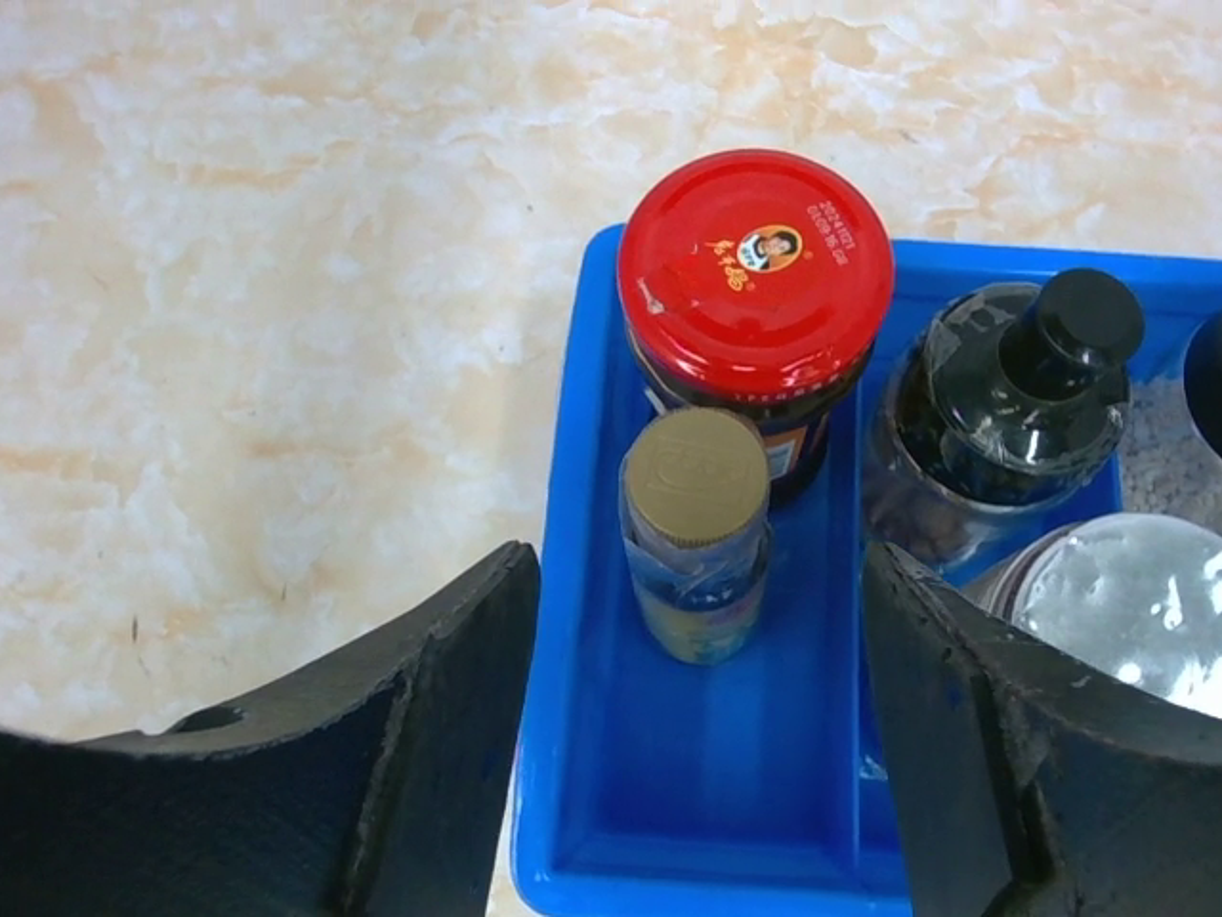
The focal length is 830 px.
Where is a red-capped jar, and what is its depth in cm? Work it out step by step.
Position in the image: (753, 262)
Edge pixels: (619, 252), (866, 364)
Span in pixels = √((866 − 619)² + (364 − 252)²) = 271 px
Actual span ≈ 6.4 cm
Distance from the camera = focal length × actual span / span in pixels = 830 × 6.4 / 271 = 19.6 cm
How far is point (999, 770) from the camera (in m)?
0.083
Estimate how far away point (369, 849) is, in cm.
7.2
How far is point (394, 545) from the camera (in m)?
0.317
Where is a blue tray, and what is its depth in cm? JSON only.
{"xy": [703, 801], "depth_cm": 28.7}
